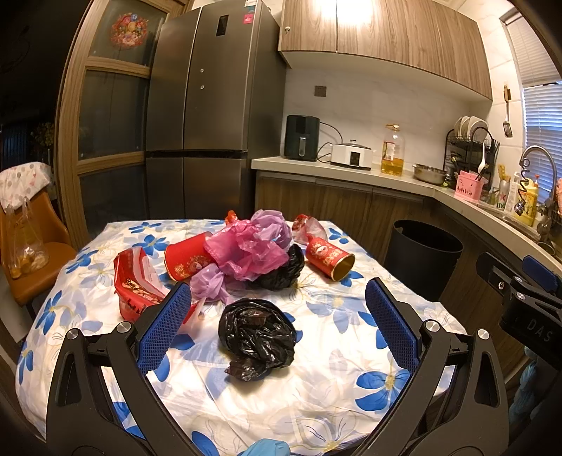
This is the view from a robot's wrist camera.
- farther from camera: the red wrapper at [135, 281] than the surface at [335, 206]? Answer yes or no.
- No.
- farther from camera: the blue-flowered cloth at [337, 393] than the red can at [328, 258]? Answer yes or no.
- No.
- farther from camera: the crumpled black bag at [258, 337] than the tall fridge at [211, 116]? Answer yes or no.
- No.
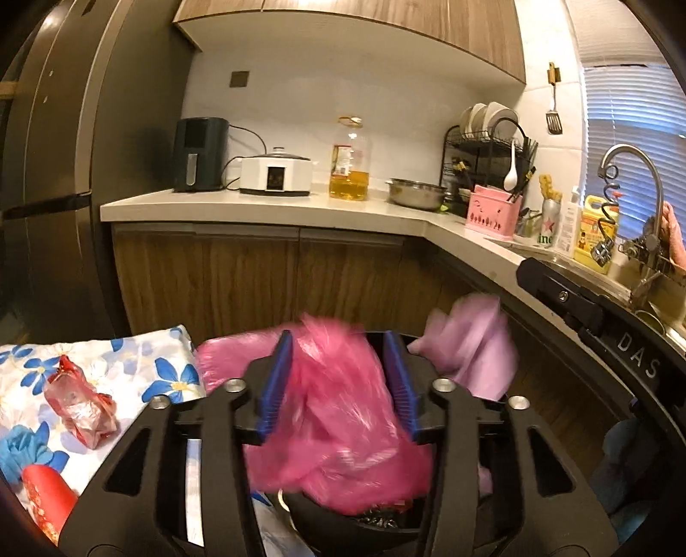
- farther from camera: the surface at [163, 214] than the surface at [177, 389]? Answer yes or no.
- Yes.
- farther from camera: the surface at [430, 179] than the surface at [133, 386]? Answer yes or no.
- Yes.
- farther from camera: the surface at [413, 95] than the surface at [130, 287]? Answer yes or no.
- Yes.
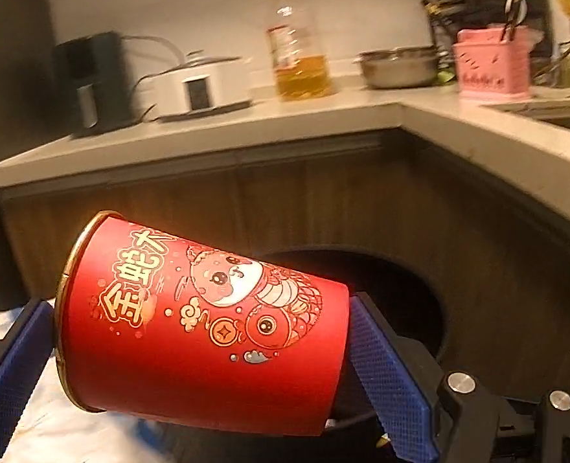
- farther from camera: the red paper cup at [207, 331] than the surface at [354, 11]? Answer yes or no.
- No.
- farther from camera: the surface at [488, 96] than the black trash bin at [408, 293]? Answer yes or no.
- Yes.
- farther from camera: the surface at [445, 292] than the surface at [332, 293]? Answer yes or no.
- Yes.
